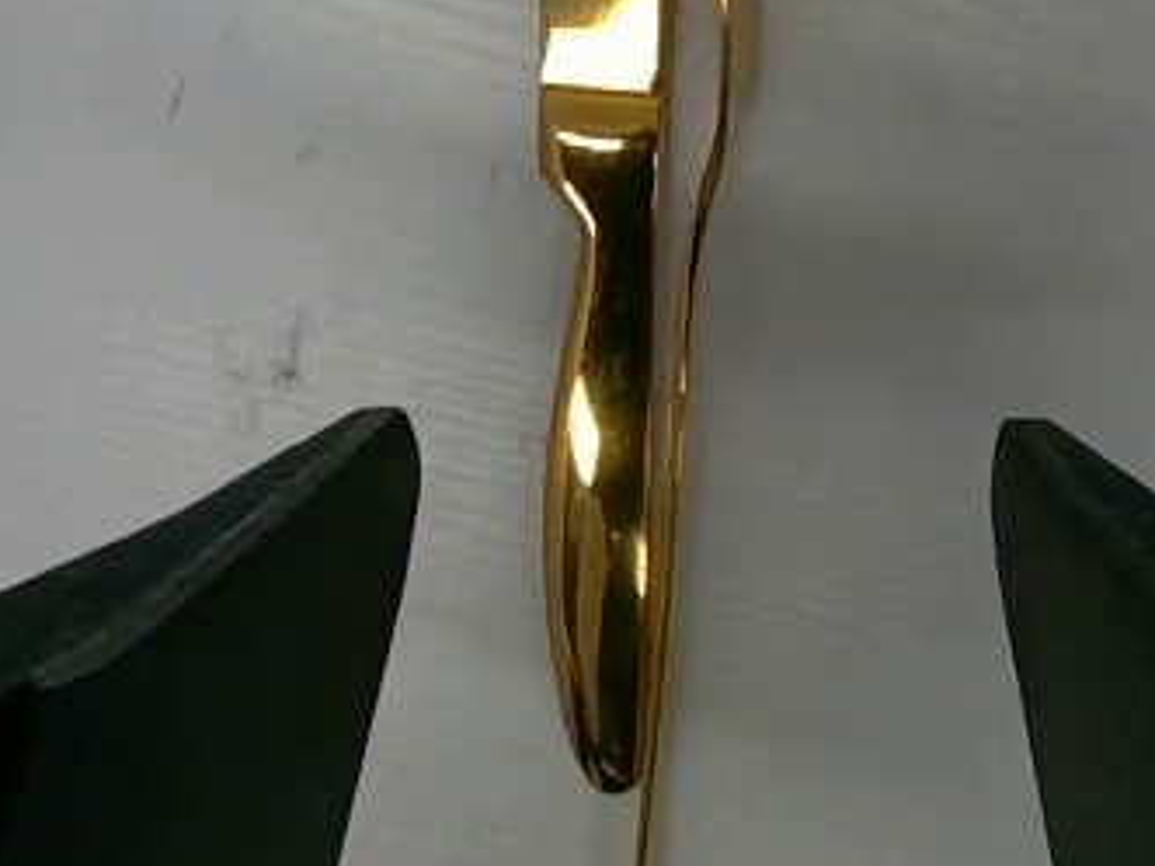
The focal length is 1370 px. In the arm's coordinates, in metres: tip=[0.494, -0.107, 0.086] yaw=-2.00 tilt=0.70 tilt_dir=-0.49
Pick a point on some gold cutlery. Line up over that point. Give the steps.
Gold cutlery: pixel (614, 196)
Where the gripper would land: (698, 324)
Offset right in the image ≈ -0.012 m
Offset up in the image ≈ 0.020 m
Image right, in the arm's axes = (cos(yaw), sin(yaw)) = (cos(-2.00), sin(-2.00)) = (-0.416, -0.909)
Image up, in the arm's axes = (-sin(yaw), cos(yaw)) = (0.909, -0.416)
Move = offset right × image right + offset up × image up = -0.012 × (-0.416, -0.909) + 0.020 × (0.909, -0.416) = (0.023, 0.003) m
Goal = tip + move = (0.494, -0.107) + (0.023, 0.003) = (0.517, -0.104) m
Distance to move = √(0.023² + 0.003²) = 0.023 m
Lined up already (within 0.02 m)? 0.023 ≥ 0.02, so no
